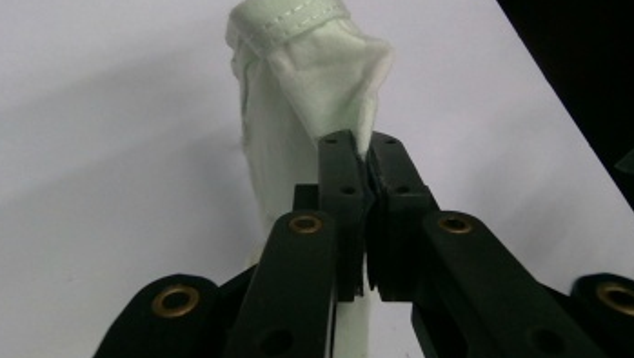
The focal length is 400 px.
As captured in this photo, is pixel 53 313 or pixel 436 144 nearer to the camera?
pixel 53 313

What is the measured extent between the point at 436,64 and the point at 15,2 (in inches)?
10.36

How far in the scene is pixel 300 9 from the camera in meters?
0.11

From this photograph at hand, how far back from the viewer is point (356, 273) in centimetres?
8.4

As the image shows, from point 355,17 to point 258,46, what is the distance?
0.18 meters

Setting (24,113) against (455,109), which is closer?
(24,113)

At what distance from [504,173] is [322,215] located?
272 millimetres

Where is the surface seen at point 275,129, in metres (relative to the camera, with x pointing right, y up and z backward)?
(-0.015, 0.018, -0.142)

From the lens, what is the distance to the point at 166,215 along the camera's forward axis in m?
0.20

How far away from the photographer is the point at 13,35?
0.606 feet

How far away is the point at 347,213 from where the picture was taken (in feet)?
0.27

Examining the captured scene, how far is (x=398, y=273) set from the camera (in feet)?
0.28

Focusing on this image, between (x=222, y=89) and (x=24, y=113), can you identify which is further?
(x=222, y=89)

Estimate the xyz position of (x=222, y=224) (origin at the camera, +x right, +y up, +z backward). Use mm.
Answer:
(-49, -23, -206)

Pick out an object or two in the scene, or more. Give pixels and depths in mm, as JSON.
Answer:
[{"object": "stitched hem", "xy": [295, 17], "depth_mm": 112}]

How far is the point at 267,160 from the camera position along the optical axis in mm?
154

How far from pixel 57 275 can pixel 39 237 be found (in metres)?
0.02

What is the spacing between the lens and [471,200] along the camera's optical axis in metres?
0.28
